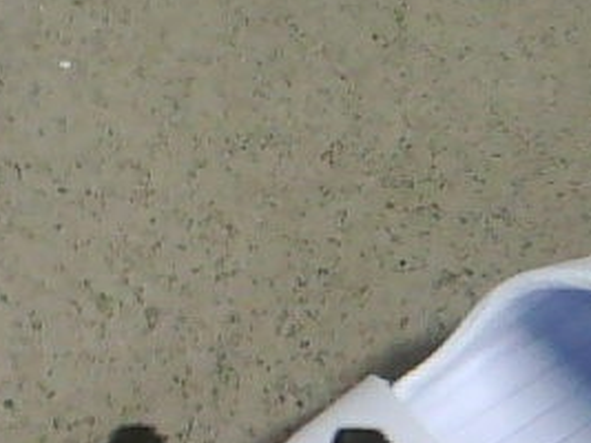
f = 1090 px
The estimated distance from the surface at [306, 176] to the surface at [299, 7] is 3.8 in.
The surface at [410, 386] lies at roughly 11.1 in from the camera.
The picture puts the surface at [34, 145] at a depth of 14.2 in.
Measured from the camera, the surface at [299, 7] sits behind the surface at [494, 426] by 6.4 in.
